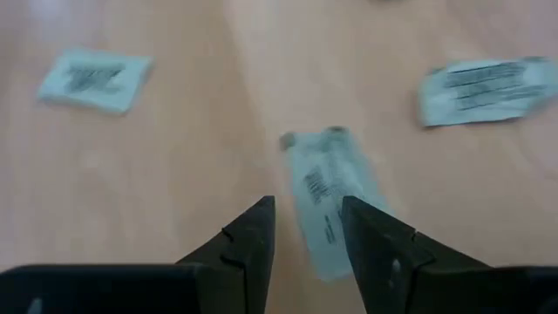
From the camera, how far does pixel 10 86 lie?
172 mm

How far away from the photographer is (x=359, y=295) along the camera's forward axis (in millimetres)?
106

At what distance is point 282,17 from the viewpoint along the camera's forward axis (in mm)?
162

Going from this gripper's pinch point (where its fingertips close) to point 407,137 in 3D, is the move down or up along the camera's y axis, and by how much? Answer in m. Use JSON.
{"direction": "up", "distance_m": 0.028}

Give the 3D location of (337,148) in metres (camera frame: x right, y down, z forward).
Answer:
(0.026, -0.004, 0.128)

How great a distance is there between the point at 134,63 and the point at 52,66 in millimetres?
56

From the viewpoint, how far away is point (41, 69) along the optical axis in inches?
6.85

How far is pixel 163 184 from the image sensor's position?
134 millimetres

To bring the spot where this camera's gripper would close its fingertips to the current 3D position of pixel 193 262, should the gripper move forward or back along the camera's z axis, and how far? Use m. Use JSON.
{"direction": "back", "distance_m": 0.051}

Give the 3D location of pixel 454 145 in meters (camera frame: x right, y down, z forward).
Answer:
(0.076, -0.006, 0.122)

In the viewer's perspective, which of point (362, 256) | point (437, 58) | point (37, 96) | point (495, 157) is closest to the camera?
point (362, 256)

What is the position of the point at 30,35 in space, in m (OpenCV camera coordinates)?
(-0.168, -0.082, 0.187)

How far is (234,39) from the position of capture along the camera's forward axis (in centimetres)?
16.1

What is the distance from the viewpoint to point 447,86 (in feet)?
0.434

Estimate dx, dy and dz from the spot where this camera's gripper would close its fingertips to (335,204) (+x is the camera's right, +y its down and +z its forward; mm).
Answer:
(13, 1, 10)

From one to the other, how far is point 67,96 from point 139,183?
0.257ft

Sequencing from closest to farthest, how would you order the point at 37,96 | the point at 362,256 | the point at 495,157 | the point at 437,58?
the point at 362,256 → the point at 495,157 → the point at 437,58 → the point at 37,96

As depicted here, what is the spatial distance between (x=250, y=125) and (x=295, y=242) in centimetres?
6.0

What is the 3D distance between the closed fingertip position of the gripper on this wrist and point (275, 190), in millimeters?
21

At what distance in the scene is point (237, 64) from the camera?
154mm

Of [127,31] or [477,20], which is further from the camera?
[127,31]

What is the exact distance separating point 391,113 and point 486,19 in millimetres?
75

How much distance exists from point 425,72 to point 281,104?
0.073m

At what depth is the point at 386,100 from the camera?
0.134 meters

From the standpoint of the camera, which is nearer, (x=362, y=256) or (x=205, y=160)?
(x=362, y=256)

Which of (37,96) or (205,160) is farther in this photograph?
(37,96)

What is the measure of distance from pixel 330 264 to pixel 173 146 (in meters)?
0.093
